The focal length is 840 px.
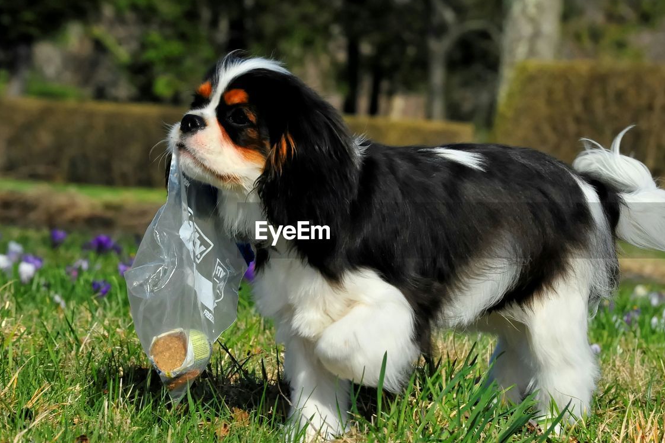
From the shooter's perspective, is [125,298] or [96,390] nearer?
[96,390]

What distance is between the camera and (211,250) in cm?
305

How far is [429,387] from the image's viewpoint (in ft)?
9.70

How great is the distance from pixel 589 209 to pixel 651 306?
227cm

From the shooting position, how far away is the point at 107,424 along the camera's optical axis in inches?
111

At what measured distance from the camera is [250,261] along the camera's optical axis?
311cm

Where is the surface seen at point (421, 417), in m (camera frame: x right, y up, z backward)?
(0.31, -0.68, -2.88)

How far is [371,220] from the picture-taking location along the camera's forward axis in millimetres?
2836

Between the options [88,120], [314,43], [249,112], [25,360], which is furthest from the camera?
[314,43]

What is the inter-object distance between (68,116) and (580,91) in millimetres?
9057

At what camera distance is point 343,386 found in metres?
3.10

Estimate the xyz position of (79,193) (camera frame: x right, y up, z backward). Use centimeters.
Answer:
(-404, 45, -1347)

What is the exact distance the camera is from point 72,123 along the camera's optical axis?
15.2m

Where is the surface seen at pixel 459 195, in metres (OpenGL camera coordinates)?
(0.46, 0.09, -3.04)

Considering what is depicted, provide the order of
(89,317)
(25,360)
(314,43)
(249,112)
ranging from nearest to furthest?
1. (249,112)
2. (25,360)
3. (89,317)
4. (314,43)

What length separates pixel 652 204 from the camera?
11.1 feet

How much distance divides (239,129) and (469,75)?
3073cm

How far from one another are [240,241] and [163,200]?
1072 centimetres

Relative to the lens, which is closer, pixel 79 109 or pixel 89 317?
pixel 89 317

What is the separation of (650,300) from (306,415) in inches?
128

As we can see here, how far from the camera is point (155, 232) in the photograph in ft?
10.0

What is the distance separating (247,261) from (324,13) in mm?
23093

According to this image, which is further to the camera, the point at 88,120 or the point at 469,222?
the point at 88,120
